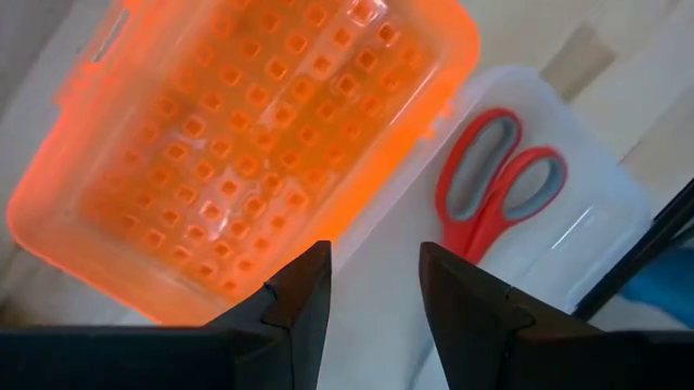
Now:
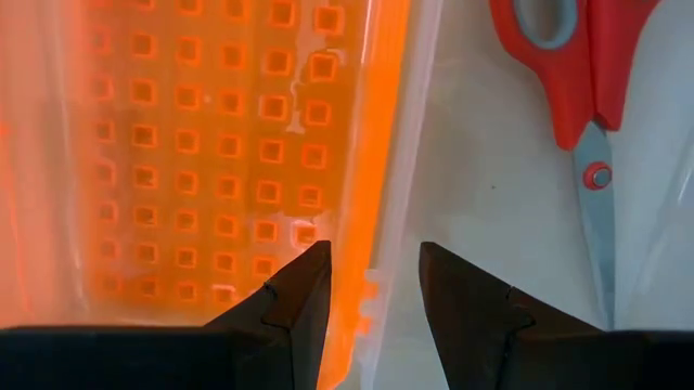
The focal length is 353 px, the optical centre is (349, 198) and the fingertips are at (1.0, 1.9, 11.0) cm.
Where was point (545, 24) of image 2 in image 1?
[461, 203]
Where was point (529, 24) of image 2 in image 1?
[452, 199]
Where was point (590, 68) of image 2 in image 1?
[469, 238]
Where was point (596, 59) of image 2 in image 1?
[476, 235]
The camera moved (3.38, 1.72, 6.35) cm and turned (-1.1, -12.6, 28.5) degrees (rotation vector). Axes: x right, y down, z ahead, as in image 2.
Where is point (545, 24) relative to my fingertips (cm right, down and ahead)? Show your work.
Same point in image 1: (461, 203)
Lens distortion: small
Corrected for the turn = (461, 203) rotated by (1.1, 12.6, -28.5) degrees = (537, 117)
Parallax in y = 117 - 24 = 93 px
Pixels from centre = 117 - 198 = -81 px
Depth = (focal length * move down - pixels from centre * move ahead) / parallax = (353 * 1.72 - (-81) * 6.35) / 93 = (607.16 - (-514.35)) / 93 = 1121.51 / 93 = 12.1 cm
Right of the camera ~ 6.9 cm
Down from the camera ~ -6.0 cm
From the fingertips = (right, down, depth) - fingertips = (6.9, -6.0, 12.1) - (1.0, 1.9, 11.0) = (5.9, -7.9, 1.1) cm
Would the fingertips close on that exact spot? no
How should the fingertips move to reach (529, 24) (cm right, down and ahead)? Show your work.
Same point in image 1: (452, 199)
Lens distortion: small
Corrected for the turn = (452, 199) rotated by (1.1, 12.6, -28.5) degrees = (525, 118)
Parallax in y = 118 - 24 = 94 px
Pixels from centre = 118 - 198 = -80 px
Depth = (focal length * move down - pixels from centre * move ahead) / parallax = (353 * 1.72 - (-80) * 6.35) / 94 = (607.16 - (-508)) / 94 = 1115.16 / 94 = 11.9 cm
Right of the camera = (x - centre x) * depth / focal length = (529 - 349) * 11.9 / 353 = 6.1 cm
Down from the camera = (y - centre y) * depth / focal length = (24 - 198) * 11.9 / 353 = -5.9 cm
From the fingertips = (right, down, depth) - fingertips = (6.1, -5.9, 11.9) - (1.0, 1.9, 11.0) = (5.1, -7.8, 0.9) cm
Would the fingertips close on that exact spot? no
